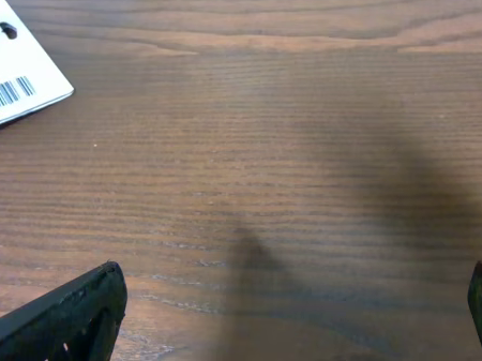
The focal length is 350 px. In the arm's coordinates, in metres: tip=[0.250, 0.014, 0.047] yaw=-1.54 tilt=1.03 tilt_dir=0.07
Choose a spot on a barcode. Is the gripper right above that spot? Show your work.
Barcode: at (2, 93)
Spot straight below the gripper: (301, 332)
Error right in the image ≈ -0.191 m
Error up in the image ≈ 0.139 m
Image right, in the arm's axes = (cos(yaw), sin(yaw)) = (cos(-1.54), sin(-1.54)) = (0.031, -1.000)
Image up, in the arm's axes = (-sin(yaw), cos(yaw)) = (1.000, 0.031)
Move = error right * image right + error up * image up = -0.191 * (0.031, -1.000) + 0.139 * (1.000, 0.031) = (0.133, 0.195) m
Goal = tip + move = (0.250, 0.014) + (0.133, 0.195) = (0.383, 0.209) m
Distance to move = sqrt(0.133^2 + 0.195^2) = 0.236 m
Lined up (within 0.02 m)? 0.236 >= 0.02, so no
